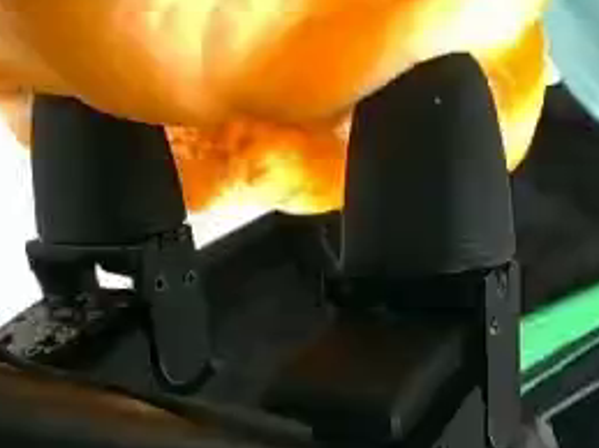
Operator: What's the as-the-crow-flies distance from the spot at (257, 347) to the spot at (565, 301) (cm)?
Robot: Looks like 29 centimetres.
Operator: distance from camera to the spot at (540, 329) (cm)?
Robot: About 87 centimetres.
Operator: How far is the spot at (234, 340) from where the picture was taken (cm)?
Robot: It's roughly 79 centimetres from the lens.
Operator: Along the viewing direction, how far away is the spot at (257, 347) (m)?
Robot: About 0.79 metres.
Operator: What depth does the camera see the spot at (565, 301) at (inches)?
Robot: Approximately 33 inches.
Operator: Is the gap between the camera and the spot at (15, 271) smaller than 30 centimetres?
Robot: no
